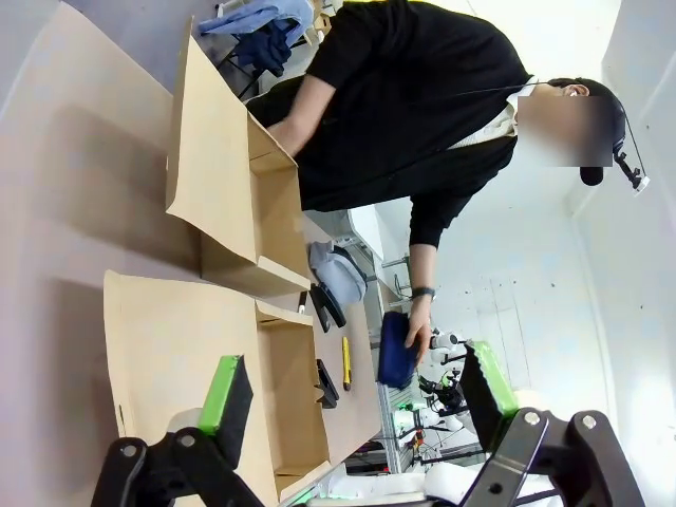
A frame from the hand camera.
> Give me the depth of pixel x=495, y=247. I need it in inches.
145.1
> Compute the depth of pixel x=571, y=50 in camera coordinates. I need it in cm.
221.7
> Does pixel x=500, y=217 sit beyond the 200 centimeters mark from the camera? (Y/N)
Y
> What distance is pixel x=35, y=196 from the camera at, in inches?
10.2
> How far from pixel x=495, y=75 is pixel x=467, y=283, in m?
3.205
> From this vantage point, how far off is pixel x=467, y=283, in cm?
366.6
